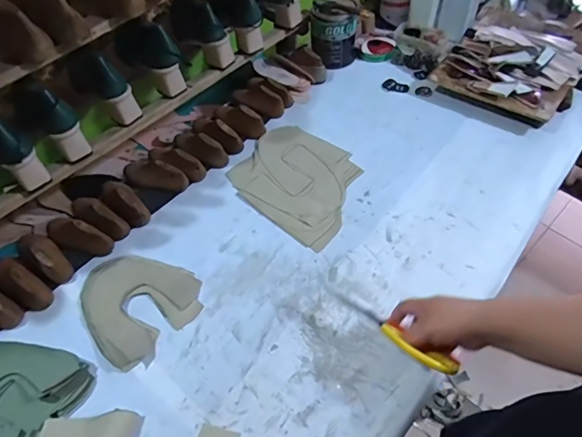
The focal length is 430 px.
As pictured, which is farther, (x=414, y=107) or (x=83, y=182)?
(x=83, y=182)

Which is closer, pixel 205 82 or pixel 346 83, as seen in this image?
pixel 205 82

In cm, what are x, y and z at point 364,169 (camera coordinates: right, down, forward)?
(14.5, -9.8, 86.3)

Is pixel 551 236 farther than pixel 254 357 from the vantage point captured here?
Yes

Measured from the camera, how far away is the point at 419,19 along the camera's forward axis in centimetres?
115.4

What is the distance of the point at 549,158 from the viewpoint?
884 millimetres

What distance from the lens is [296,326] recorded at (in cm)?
67.8

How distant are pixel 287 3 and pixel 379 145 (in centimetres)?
36.5

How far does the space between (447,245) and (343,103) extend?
16.39 inches

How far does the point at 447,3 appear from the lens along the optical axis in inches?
42.33

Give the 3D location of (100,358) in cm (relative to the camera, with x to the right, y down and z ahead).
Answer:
(-29.0, 21.3, 66.1)

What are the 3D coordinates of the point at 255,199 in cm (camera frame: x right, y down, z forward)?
(-6.7, -3.7, 83.5)

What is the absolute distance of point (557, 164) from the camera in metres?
0.888

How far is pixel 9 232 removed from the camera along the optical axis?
3.256 ft

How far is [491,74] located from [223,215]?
651 millimetres

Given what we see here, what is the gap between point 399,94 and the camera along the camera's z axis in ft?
3.304

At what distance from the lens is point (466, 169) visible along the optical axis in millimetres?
849

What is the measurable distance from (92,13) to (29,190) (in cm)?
30.9

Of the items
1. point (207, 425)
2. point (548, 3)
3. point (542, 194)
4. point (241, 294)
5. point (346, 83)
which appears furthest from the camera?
point (548, 3)

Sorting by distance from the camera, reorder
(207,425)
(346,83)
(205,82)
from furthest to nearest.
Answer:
(346,83), (205,82), (207,425)

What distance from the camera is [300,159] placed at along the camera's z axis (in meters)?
0.883

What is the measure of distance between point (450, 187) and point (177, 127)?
739mm

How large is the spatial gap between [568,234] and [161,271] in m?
1.586
